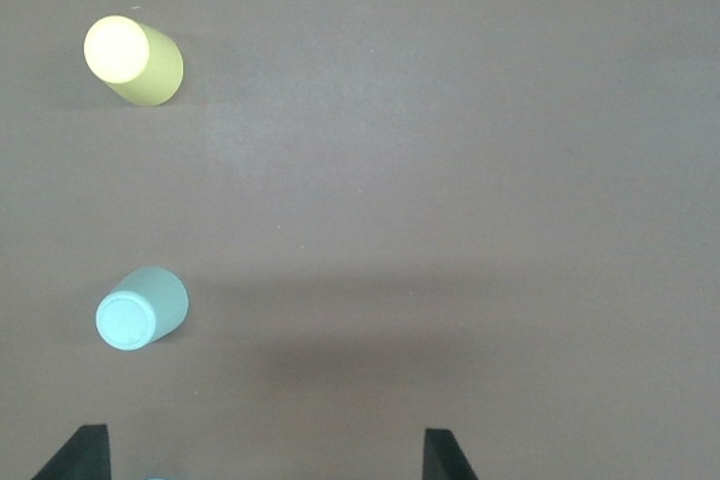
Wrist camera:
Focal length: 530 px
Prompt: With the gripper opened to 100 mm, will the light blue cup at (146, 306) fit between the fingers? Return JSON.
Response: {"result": true}

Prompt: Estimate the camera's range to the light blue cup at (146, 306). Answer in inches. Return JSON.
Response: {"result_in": 19.1}

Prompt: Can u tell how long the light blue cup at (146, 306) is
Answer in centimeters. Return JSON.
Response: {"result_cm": 9.6}

